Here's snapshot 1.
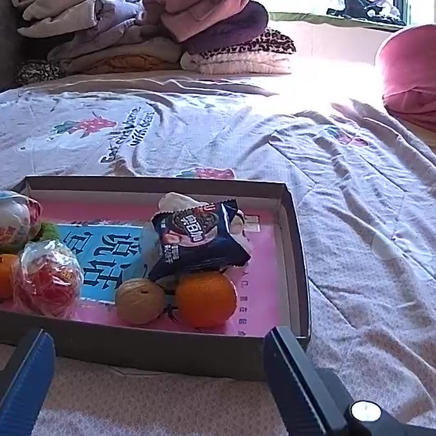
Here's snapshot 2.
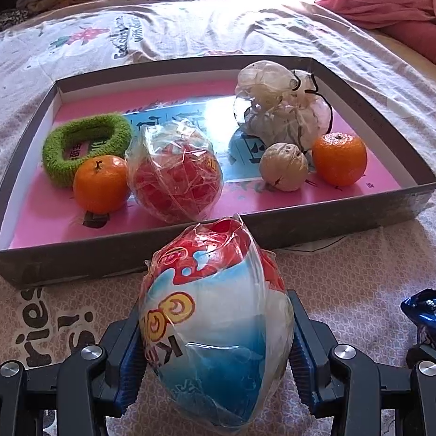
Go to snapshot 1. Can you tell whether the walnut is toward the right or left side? left
